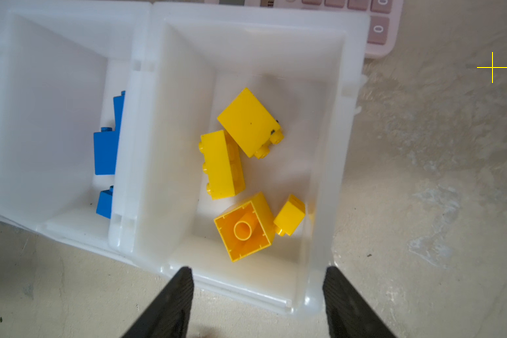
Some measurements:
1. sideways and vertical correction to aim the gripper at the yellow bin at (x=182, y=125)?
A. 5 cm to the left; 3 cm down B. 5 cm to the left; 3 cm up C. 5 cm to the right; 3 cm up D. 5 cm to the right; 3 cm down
B.
